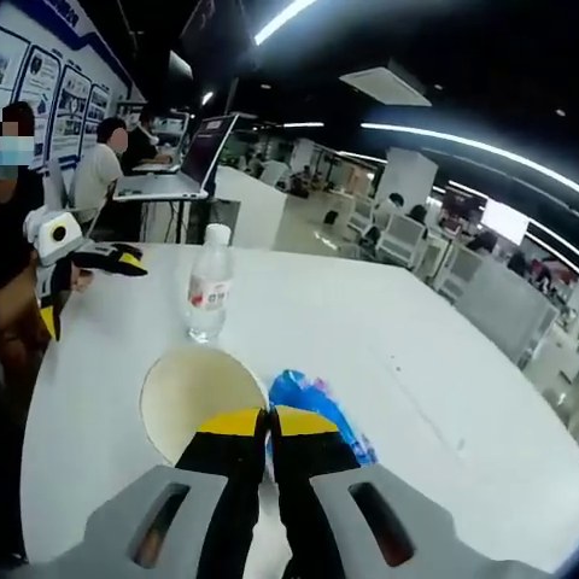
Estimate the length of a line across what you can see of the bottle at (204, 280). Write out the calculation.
Real size ≈ 5.5 cm
Endpoints: (190, 278), (230, 286)
Size in pixels = √((230 − 190)² + (286 − 278)²) = 41 px
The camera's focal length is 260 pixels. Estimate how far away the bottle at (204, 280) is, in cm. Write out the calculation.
Depth = focal length × real size / size in pixels = 260 × 5.5 / 41 = 34.9 cm
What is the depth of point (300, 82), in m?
3.270
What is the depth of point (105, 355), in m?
0.309
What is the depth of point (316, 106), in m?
4.075
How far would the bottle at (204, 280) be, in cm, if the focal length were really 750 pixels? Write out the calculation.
Depth = focal length × real size / size in pixels = 750 × 5.5 / 41 = 100.6 cm
